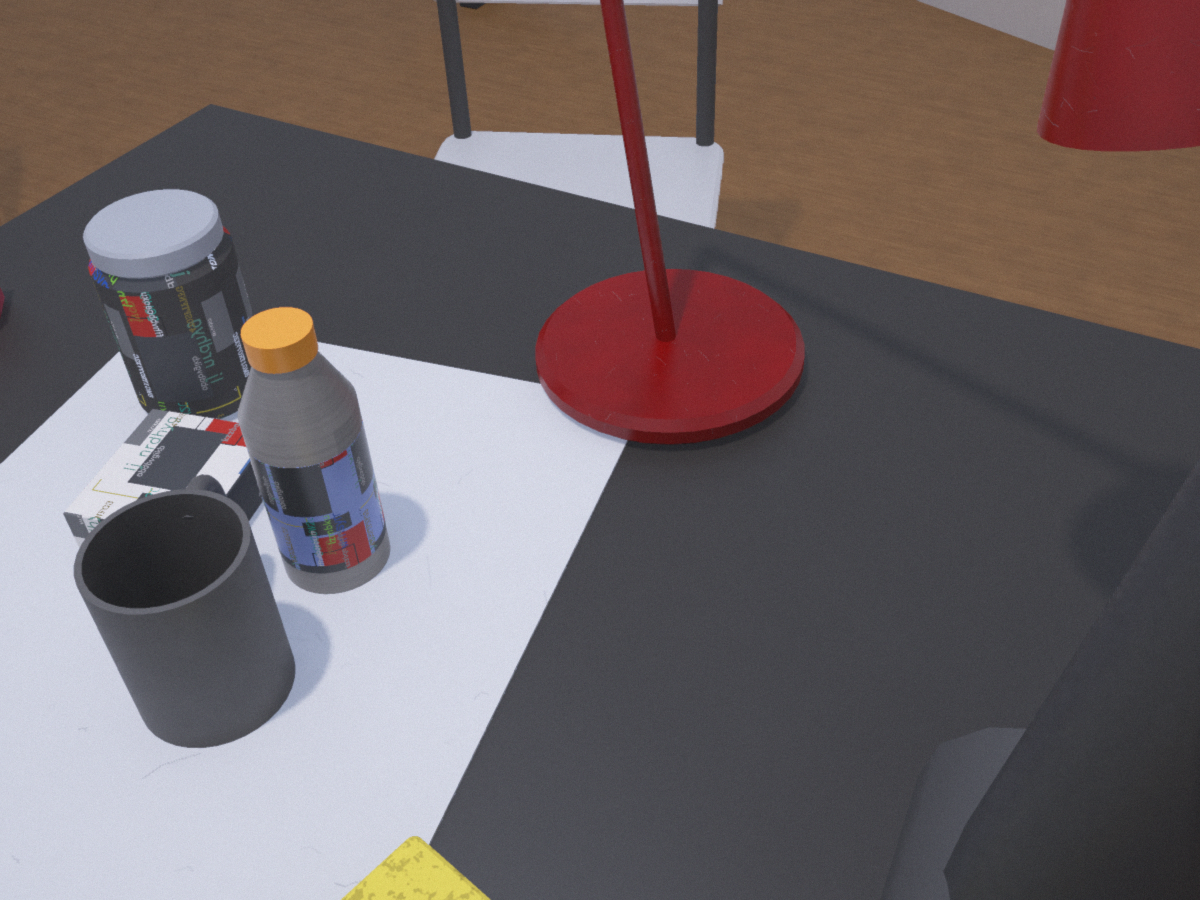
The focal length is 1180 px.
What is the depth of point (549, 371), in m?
0.670
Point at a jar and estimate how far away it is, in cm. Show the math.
Pixel: (173, 300)
Endpoints: (111, 328), (244, 284)
Apparent span = sqrt((244 - 111)^2 + (328 - 284)^2) = 140 px
Actual span ≈ 7.3 cm
Depth = focal length * actual span / apparent span = 1180 * 7.3 / 140 = 61.5 cm
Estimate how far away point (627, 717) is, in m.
0.515
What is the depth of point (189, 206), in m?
0.631
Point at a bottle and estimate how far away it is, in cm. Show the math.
Pixel: (310, 457)
Endpoints: (253, 467), (365, 433)
Apparent span = sqrt((365 - 253)^2 + (467 - 433)^2) = 117 px
Actual span ≈ 5.1 cm
Depth = focal length * actual span / apparent span = 1180 * 5.1 / 117 = 51.4 cm
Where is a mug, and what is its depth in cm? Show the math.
Pixel: (201, 640)
Endpoints: (137, 500), (248, 733)
Apparent span = sqrt((248 - 137)^2 + (733 - 500)^2) = 258 px
Actual span ≈ 11.0 cm
Depth = focal length * actual span / apparent span = 1180 * 11.0 / 258 = 50.3 cm
